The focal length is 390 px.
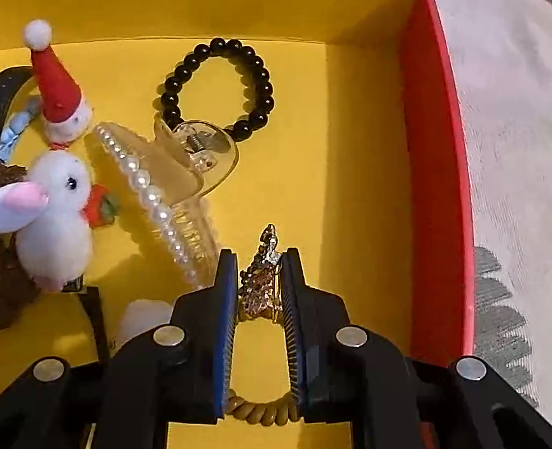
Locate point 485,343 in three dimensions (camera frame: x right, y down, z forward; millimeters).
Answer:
(101, 61, 167)

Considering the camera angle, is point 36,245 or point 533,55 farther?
point 533,55

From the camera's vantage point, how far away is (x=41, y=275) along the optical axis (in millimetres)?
145

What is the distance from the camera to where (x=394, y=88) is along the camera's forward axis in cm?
20.2

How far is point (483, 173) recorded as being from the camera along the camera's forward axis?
19.3 cm

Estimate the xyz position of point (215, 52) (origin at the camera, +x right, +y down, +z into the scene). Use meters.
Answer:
(-0.034, -0.097, 0.206)

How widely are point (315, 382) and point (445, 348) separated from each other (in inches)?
3.01

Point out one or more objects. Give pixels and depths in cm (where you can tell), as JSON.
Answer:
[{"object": "gold rhinestone ornament", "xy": [260, 276], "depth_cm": 13.9}, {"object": "gold spiral hair tie", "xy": [260, 410]}, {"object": "black bead bracelet", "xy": [219, 89]}]

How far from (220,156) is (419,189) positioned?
0.09 meters

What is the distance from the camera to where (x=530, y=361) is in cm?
16.6

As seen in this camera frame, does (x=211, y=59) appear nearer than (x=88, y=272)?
No

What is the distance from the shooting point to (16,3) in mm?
183

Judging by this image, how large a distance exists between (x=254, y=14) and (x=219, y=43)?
0.03m

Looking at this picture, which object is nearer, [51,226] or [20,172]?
[51,226]

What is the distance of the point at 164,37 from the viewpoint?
214 mm

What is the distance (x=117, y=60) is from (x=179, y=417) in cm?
21.2

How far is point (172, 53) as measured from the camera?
8.31 inches

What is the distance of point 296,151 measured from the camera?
7.50 inches
